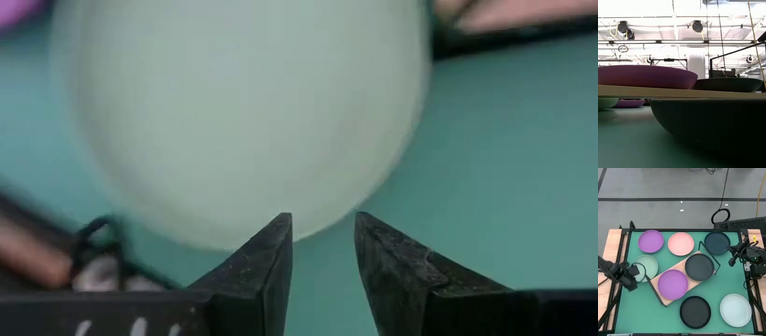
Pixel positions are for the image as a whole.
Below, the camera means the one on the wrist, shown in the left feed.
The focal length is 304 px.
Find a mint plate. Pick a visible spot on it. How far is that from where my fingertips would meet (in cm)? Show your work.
Where the fingertips would meet: at (329, 223), depth ≈ 11.0 cm
Mint plate: at (243, 112), depth ≈ 17.0 cm
Ahead = object depth - fingertip depth = 17.0 - 11.0 = 6.0 cm
Right of the fingertips ≈ -4.3 cm
Down from the fingertips ≈ -5.2 cm
Total distance = √(ahead² + right² + down²) = √(6.0² + (-4.3)² + (-5.2)²) = 9.0 cm
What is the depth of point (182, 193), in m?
0.17
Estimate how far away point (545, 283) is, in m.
0.17
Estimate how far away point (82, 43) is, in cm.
16.4
